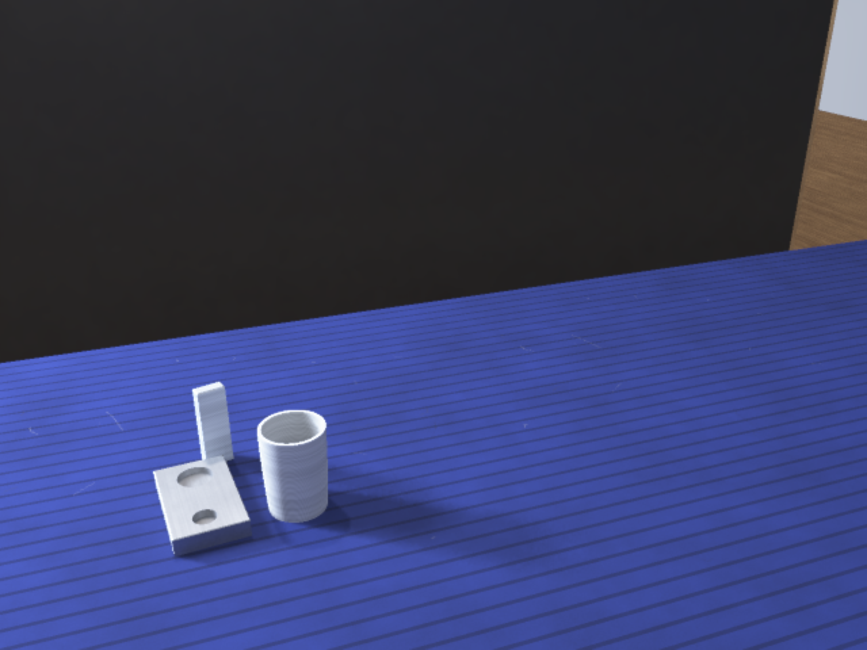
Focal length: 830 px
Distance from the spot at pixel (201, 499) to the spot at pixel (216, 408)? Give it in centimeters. 5.9
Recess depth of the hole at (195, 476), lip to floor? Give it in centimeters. 0.4
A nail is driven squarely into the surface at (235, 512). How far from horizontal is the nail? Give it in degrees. 90
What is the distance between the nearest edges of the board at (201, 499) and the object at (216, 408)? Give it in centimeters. 0.5
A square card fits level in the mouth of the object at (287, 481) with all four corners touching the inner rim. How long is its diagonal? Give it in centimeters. 3.4
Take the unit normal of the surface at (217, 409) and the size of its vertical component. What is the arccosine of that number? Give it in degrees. 90
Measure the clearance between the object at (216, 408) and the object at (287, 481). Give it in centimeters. 4.7
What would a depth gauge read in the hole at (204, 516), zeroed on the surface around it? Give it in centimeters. 0.5
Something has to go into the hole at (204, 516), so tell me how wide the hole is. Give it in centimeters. 1.3
